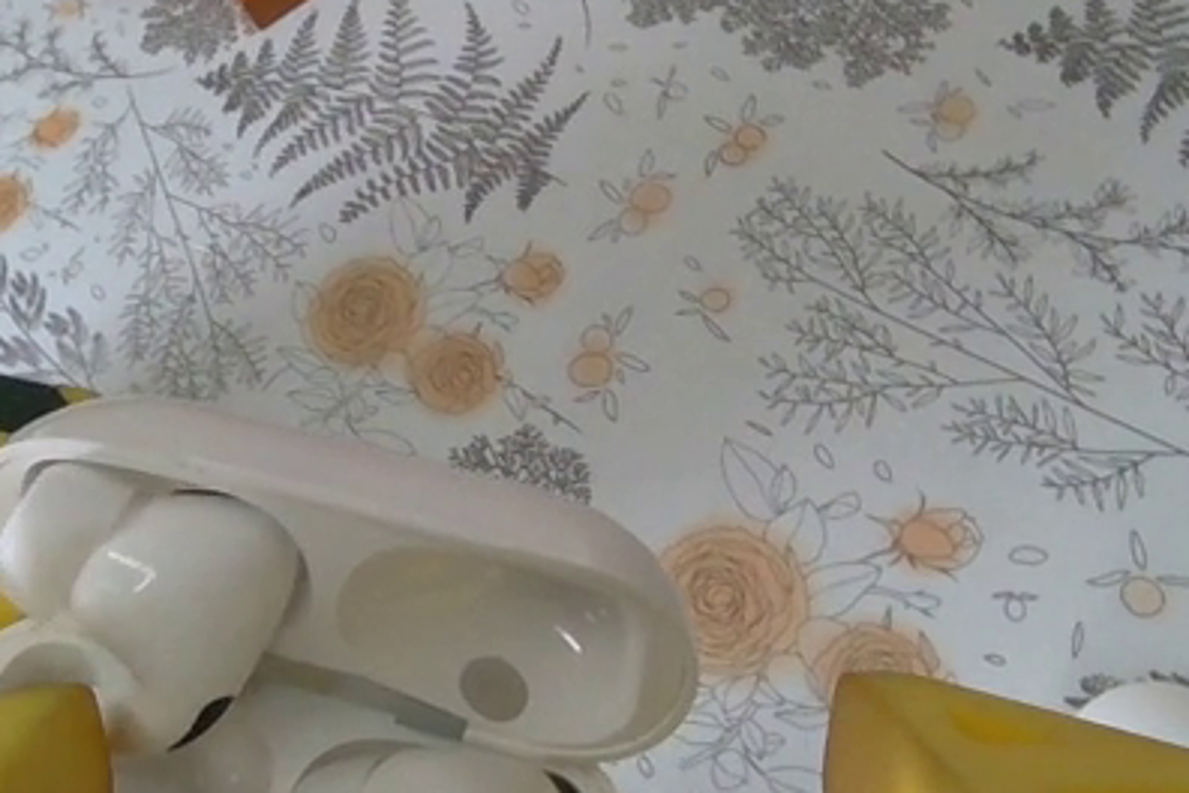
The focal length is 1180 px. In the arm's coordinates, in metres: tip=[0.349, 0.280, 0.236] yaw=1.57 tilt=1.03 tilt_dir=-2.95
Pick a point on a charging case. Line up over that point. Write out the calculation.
Charging case: at (490, 638)
Going straight down, the gripper lands at: (511, 766)
Gap right in the picture ≈ 0.001 m
Gap up in the picture ≈ 0.010 m
Picture right, in the arm's axes = (cos(yaw), sin(yaw)) = (cos(1.57), sin(1.57)) = (0.001, 1.000)
Picture up, in the arm's axes = (-sin(yaw), cos(yaw)) = (-1.000, 0.001)
Move = gap right * picture right + gap up * picture up = 0.001 * (0.001, 1.000) + 0.010 * (-1.000, 0.001) = (-0.010, 0.001) m
New position = tip + move = (0.349, 0.280) + (-0.010, 0.001) = (0.339, 0.281) m
Distance to move = sqrt((-0.010)^2 + 0.001^2) = 0.010 m
Already lined up (within 0.02 m)? 0.010 < 0.02, so yes
